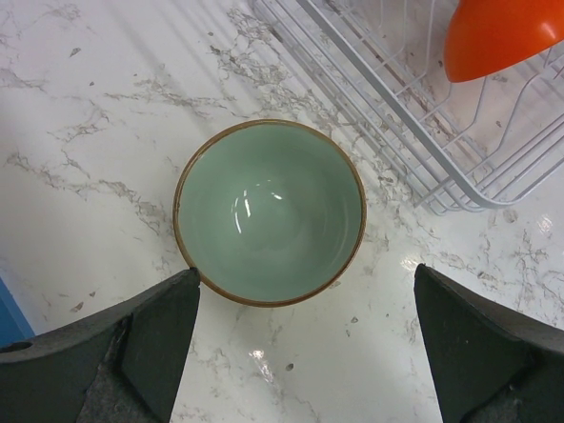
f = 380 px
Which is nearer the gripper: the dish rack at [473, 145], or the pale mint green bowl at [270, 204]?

Comparing the dish rack with the pale mint green bowl, the fingertips are nearer to the pale mint green bowl.

